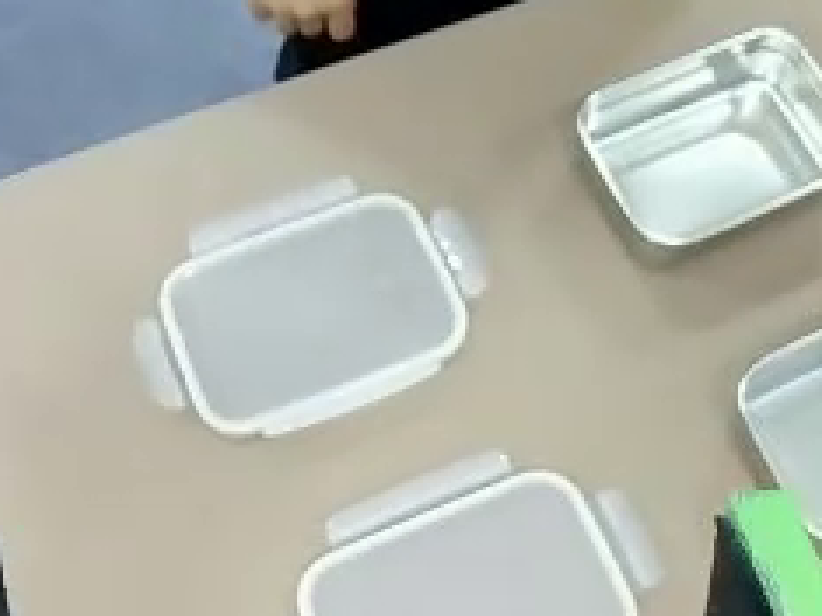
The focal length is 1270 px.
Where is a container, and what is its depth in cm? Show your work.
Location: (718, 134)
Edge pixels: (685, 58), (756, 217)
Apparent size = sqrt((756 - 685)^2 + (217 - 58)^2) = 174 px
True size: about 12.4 cm
Depth = focal length * true size / apparent size = 1270 * 12.4 / 174 = 90.5 cm
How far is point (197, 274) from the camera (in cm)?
84.7
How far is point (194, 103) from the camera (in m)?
1.976
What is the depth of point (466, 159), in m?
0.893
